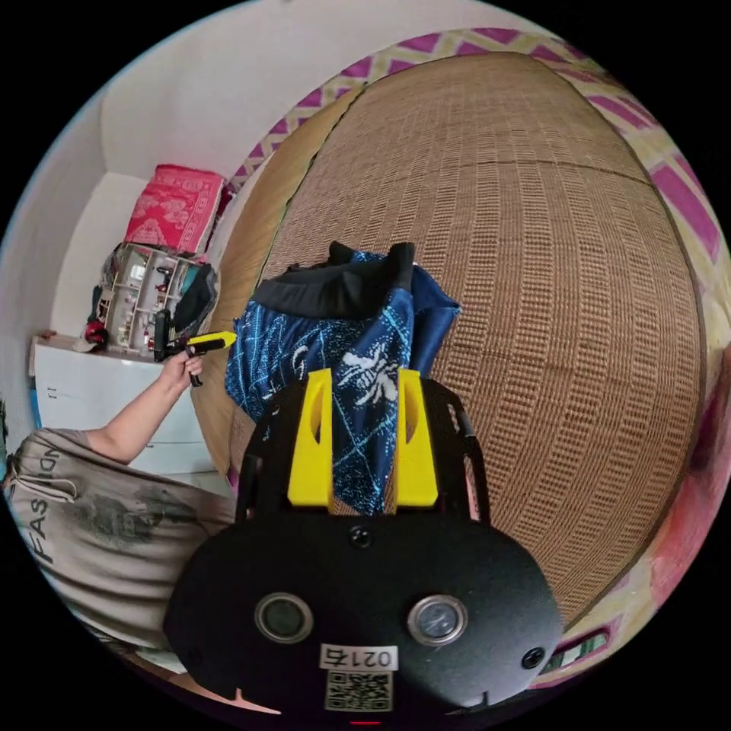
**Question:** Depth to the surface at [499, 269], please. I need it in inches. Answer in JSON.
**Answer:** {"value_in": 6.8}

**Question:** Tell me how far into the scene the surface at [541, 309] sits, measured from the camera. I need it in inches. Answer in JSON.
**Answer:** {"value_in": 5.9}

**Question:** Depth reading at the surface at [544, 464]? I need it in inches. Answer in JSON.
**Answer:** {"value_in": 5.3}

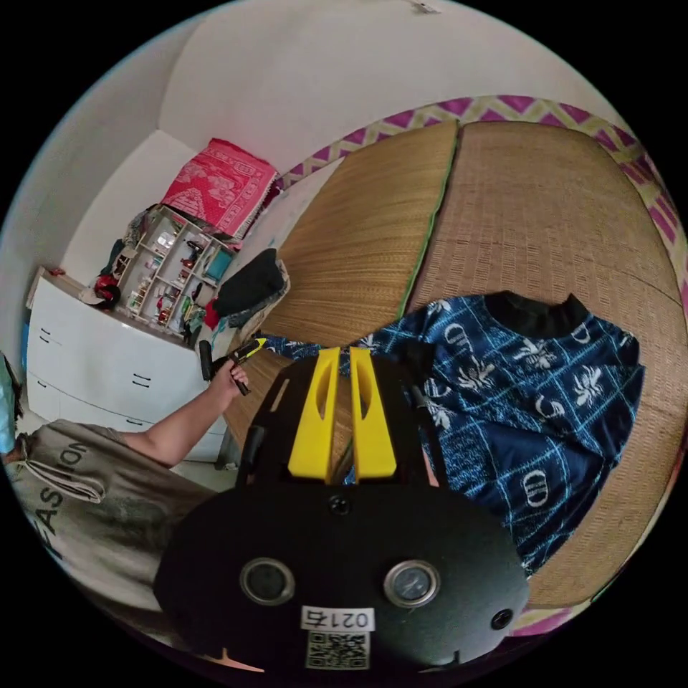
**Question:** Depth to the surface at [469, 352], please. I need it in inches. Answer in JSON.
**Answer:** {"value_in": 11.5}

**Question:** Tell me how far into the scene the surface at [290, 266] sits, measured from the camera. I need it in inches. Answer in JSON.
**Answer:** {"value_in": 30.5}

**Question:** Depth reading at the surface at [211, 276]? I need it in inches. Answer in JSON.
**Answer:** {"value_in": 64.1}

